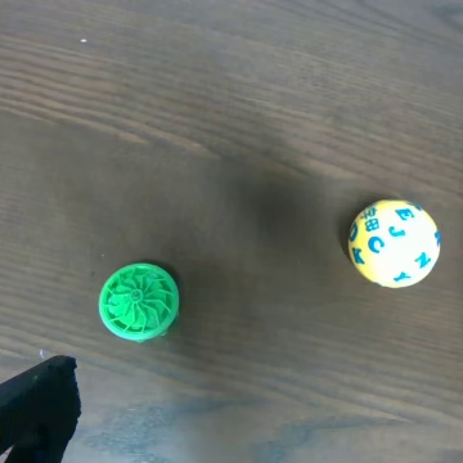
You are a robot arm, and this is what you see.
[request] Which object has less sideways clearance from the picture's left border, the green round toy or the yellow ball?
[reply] the green round toy
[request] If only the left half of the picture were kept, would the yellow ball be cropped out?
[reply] yes
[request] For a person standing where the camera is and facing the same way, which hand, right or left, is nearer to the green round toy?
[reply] left
